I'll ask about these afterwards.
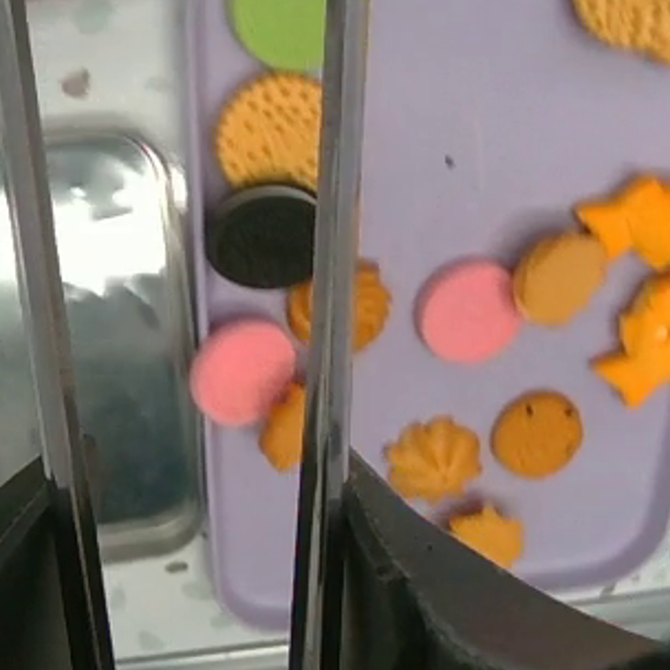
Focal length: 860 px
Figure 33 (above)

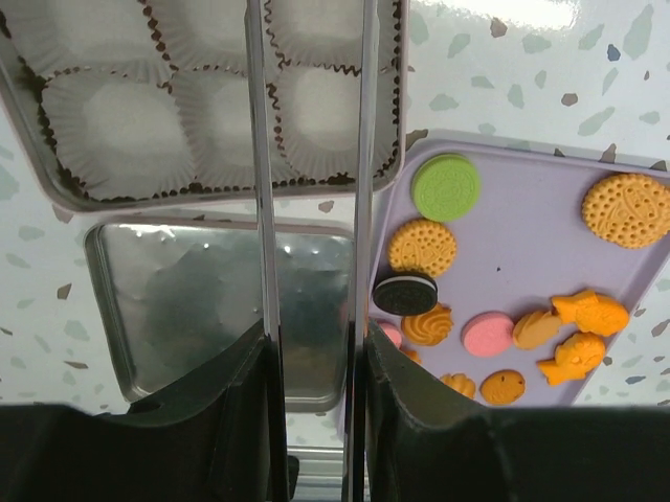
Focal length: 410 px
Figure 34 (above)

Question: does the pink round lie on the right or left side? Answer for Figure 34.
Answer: right

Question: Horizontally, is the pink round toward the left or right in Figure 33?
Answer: right

